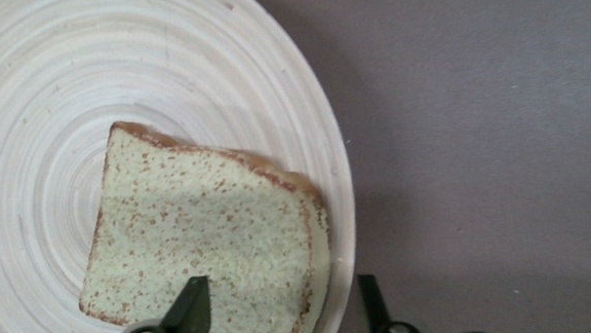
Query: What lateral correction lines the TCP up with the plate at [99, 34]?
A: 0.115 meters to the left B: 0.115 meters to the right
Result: A
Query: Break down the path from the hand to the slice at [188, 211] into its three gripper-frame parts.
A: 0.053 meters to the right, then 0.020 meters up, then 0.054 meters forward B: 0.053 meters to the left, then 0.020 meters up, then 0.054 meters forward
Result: B
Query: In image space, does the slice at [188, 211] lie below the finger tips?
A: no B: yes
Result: A
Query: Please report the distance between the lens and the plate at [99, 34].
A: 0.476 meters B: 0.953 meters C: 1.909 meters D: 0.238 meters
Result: D
